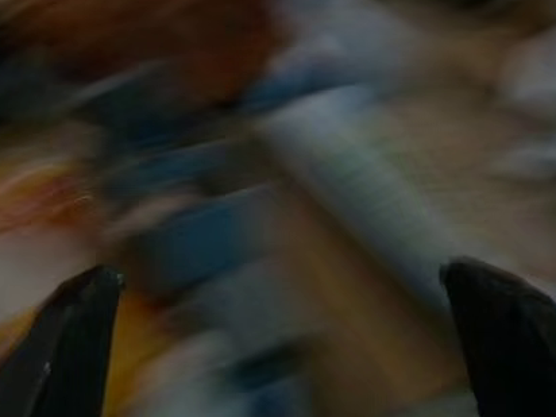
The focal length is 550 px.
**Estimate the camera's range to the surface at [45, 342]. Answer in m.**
I'd say 0.075 metres.

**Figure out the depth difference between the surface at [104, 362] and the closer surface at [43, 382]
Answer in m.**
The surface at [104, 362] is farther by 0.025 metres.

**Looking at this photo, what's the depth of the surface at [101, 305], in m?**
Roughly 0.093 metres from the viewpoint.

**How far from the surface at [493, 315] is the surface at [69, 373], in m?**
It's about 0.066 metres.

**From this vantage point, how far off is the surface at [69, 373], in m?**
0.076 metres from the camera.

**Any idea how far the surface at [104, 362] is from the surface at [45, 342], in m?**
Looks like 0.020 metres.

